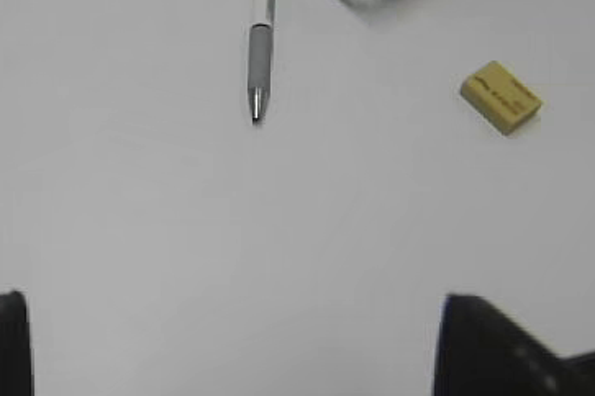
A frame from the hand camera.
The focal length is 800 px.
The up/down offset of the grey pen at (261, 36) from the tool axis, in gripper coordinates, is 28mm down.
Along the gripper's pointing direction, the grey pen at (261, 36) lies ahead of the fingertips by 302mm.
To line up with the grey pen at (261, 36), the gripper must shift right.
